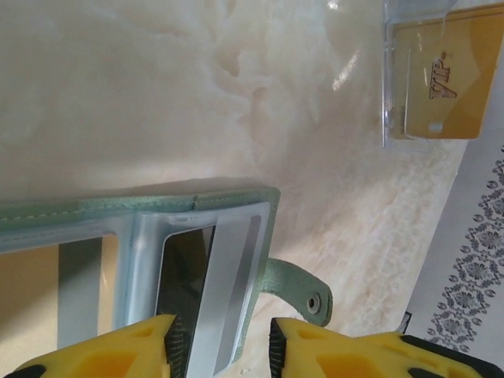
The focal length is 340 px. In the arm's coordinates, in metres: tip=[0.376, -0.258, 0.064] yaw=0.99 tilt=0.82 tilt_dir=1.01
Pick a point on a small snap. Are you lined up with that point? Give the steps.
Small snap: pixel (314, 301)
Spot straight below the gripper: (147, 276)
Gap right in the image ≈ 0.073 m
Gap up in the image ≈ -0.040 m
Image right, in the arm's axes = (cos(yaw), sin(yaw)) = (cos(0.99), sin(0.99)) = (0.549, 0.836)
Image up, in the arm's axes = (-sin(yaw), cos(yaw)) = (-0.836, 0.549)
Move = gap right × image right + gap up × image up = 0.073 × (0.549, 0.836) + (-0.040) × (-0.836, 0.549) = (0.074, 0.039) m
Target = tip + move = (0.376, -0.258) + (0.074, 0.039) = (0.450, -0.219) m
Length of the move = √(0.074² + 0.039²) = 0.084 m
Lined up (within 0.02 m)? 0.084 ≥ 0.02, so no
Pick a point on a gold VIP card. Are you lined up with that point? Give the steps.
Gold VIP card: pixel (440, 77)
Spot straight below the gripper: (147, 276)
Gap right in the image ≈ 0.203 m
Gap up in the image ≈ 0.058 m
Image right, in the arm's axes = (cos(yaw), sin(yaw)) = (cos(0.99), sin(0.99)) = (0.549, 0.836)
Image up, in the arm's axes = (-sin(yaw), cos(yaw)) = (-0.836, 0.549)
Move = gap right × image right + gap up × image up = 0.203 × (0.549, 0.836) + 0.058 × (-0.836, 0.549) = (0.063, 0.202) m
Target = tip + move = (0.376, -0.258) + (0.063, 0.202) = (0.439, -0.056) m
Length of the move = √(0.063² + 0.202²) = 0.212 m
Lined up (within 0.02 m)? 0.212 ≥ 0.02, so no
